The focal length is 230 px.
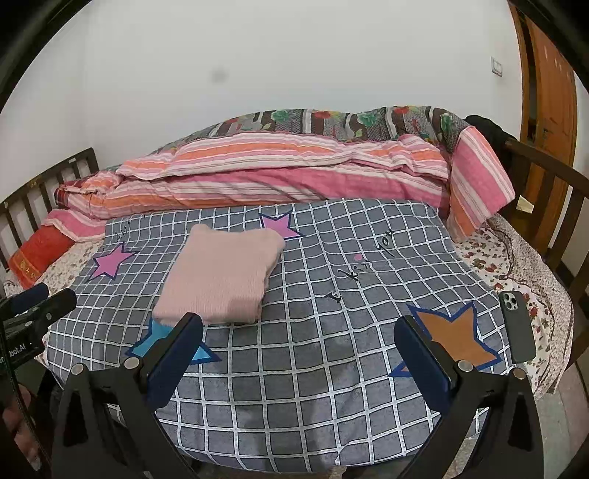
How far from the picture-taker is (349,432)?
200 millimetres

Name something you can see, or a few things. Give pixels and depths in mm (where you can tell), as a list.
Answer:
- floral sheet [490,254]: 411 mm
- grey checked star-print blanket [331,332]: 294 mm
- pink knitted garment [223,275]: 347 mm
- wooden door [549,122]
- dark phone [517,326]

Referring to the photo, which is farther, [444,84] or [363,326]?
[444,84]

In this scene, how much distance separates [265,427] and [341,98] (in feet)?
2.792

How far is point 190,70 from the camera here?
1.956ft

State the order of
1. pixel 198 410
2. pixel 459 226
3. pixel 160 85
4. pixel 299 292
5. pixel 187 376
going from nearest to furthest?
pixel 198 410 < pixel 187 376 < pixel 299 292 < pixel 459 226 < pixel 160 85

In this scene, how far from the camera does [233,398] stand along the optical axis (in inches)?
9.25

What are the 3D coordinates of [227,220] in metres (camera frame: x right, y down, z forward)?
(-0.181, -0.078, 0.558)

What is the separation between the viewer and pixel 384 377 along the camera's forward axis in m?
0.241

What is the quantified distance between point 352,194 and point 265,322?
39.7cm

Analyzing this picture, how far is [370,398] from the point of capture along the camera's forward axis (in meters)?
0.225

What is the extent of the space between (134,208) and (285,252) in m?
0.566

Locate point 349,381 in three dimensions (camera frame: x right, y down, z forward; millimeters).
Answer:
(63, 160, 242)

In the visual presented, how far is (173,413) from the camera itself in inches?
8.46

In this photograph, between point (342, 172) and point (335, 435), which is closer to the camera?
point (335, 435)

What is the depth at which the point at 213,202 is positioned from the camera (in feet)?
1.974

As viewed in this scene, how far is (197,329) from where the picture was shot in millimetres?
97

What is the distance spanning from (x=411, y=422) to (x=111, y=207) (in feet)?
3.228
